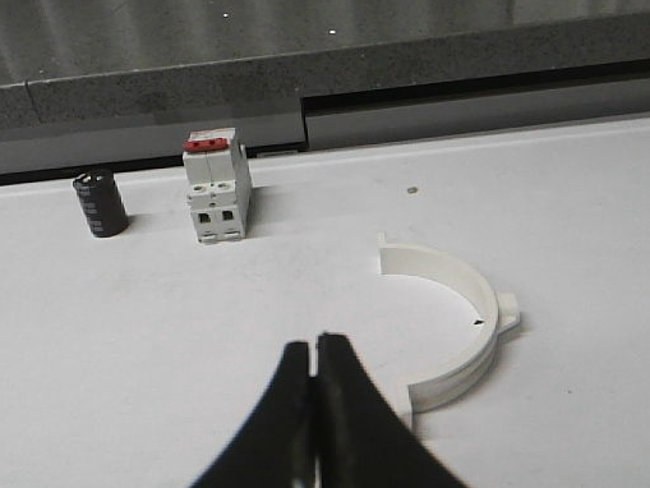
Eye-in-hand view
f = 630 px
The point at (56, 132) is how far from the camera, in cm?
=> 55.9 cm
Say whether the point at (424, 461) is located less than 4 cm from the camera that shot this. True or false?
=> False
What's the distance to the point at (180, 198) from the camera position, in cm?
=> 53.7 cm
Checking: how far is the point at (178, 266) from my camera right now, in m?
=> 0.451 m
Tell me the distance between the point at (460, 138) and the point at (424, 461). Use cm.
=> 52.1 cm
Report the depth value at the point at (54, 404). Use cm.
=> 35.4 cm
